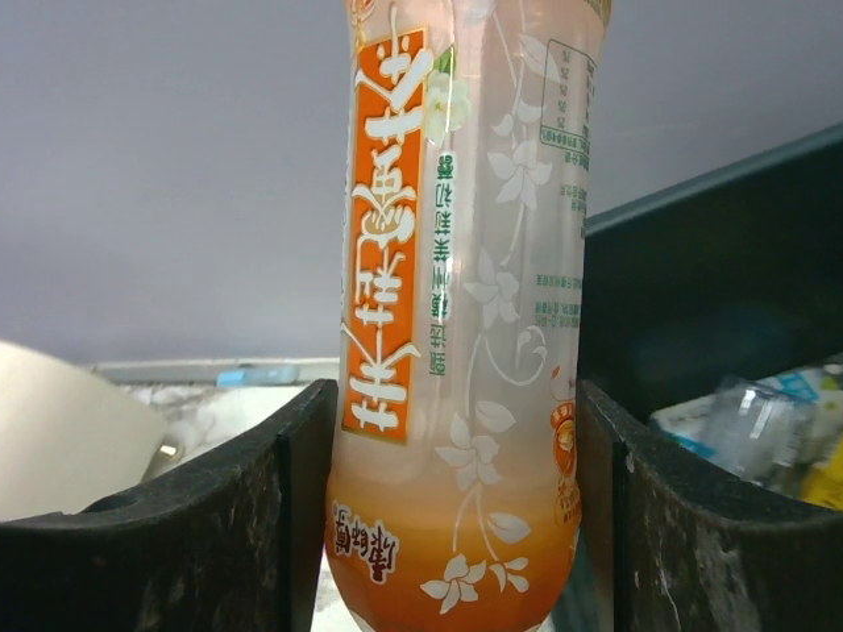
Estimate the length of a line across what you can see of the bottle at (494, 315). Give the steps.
Actual span ≈ 5.1 cm
Edge pixels: (343, 309), (579, 319)
Apparent span = √((579 − 343)² + (319 − 309)²) = 236 px
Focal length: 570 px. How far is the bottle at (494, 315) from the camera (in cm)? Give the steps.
Depth = focal length × actual span / apparent span = 570 × 5.1 / 236 = 12.3 cm
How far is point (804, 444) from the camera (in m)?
0.323
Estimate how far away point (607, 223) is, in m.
0.275
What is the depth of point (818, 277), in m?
0.335
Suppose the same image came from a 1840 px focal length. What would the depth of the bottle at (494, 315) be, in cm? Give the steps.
Depth = focal length × actual span / apparent span = 1840 × 5.1 / 236 = 39.8 cm
